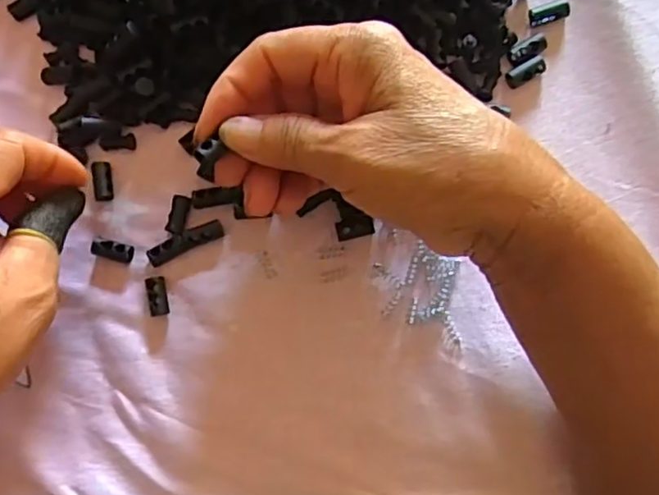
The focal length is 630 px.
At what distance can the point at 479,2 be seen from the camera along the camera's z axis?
0.298 m

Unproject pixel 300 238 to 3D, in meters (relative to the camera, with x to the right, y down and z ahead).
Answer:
(-0.014, -0.004, 0.303)

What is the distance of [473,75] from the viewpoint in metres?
0.305

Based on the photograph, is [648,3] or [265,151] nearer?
[265,151]

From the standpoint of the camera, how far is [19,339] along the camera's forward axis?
0.234m

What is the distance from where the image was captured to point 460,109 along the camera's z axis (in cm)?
22.2

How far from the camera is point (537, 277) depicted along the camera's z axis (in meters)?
0.231

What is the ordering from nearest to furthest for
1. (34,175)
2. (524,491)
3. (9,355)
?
1. (9,355)
2. (34,175)
3. (524,491)

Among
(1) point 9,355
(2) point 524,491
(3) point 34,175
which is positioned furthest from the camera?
(2) point 524,491

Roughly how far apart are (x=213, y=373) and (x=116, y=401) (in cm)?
4.7

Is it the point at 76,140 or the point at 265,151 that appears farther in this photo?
the point at 76,140

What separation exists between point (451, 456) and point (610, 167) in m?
0.156

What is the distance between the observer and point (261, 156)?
24.9cm

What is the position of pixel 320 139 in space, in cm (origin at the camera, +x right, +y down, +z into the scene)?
(-0.3, -3.9, 23.0)

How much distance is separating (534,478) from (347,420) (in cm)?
8.9

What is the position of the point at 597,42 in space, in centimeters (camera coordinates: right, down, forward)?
(13.2, -10.1, 30.7)

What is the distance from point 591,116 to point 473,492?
186 mm

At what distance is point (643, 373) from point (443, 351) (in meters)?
0.091

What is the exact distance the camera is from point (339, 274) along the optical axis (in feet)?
0.986

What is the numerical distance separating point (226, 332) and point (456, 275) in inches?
4.42

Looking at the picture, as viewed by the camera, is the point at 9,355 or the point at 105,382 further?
the point at 105,382

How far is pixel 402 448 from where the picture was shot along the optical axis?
0.287 metres

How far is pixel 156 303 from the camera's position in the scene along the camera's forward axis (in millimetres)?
301
